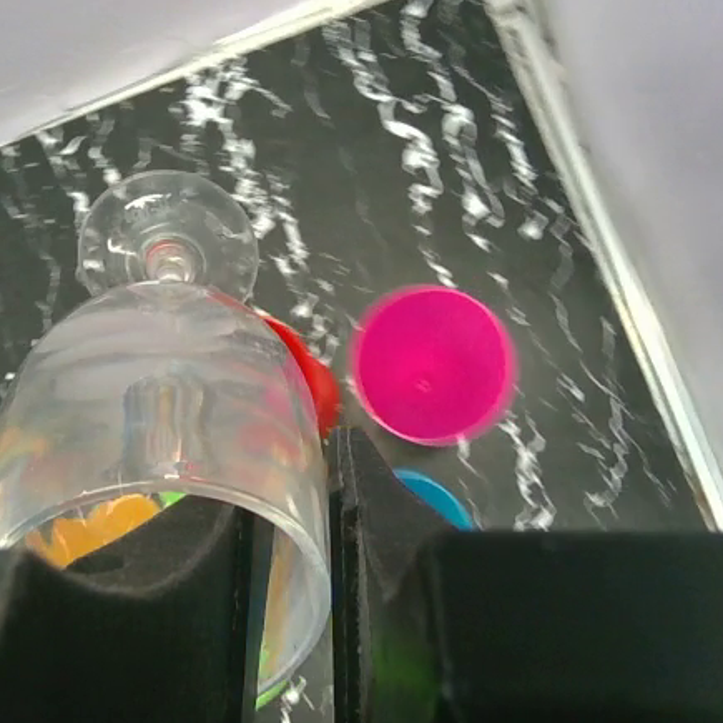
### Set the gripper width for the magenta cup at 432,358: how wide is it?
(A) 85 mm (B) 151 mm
(A)

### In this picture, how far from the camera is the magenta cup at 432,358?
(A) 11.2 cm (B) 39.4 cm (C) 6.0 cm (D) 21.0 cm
(B)

